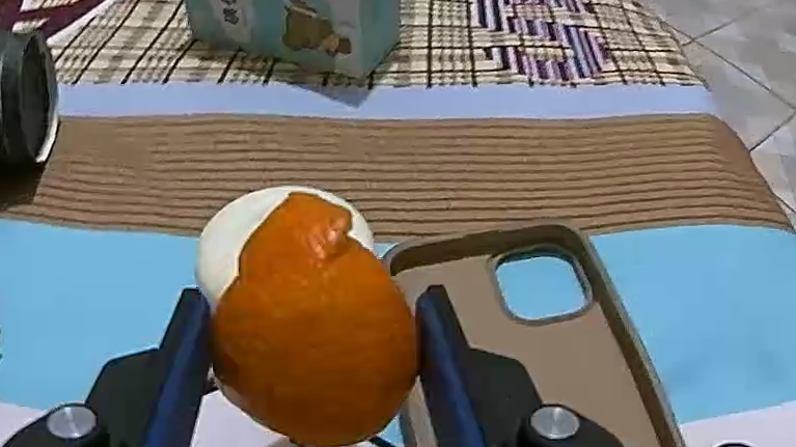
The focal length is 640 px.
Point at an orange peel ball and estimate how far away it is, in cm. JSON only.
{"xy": [316, 332], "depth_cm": 9.7}
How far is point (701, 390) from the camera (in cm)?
16.3
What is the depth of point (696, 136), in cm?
25.5
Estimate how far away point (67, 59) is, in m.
0.333
